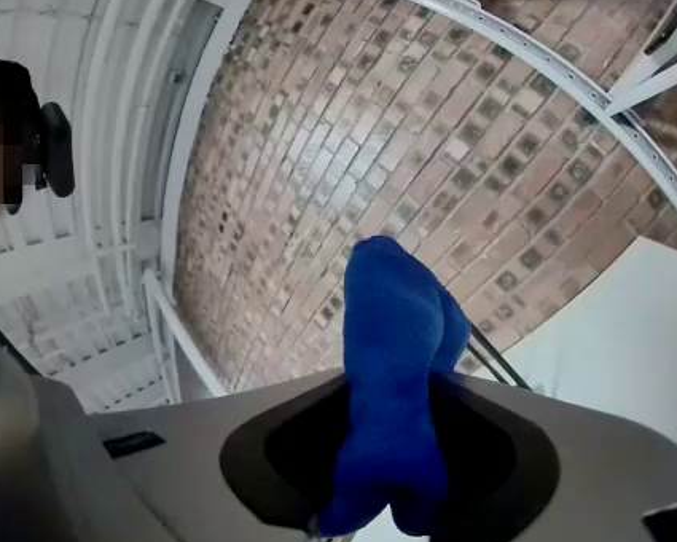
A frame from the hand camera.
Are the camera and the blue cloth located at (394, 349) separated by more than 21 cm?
No
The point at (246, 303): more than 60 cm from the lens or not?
Yes
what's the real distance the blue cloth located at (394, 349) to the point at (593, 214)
Around 59.2 cm, point to point.
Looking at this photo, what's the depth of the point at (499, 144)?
About 41.2 cm.
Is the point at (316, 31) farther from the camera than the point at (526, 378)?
Yes
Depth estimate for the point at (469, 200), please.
I'd estimate 49.3 cm.
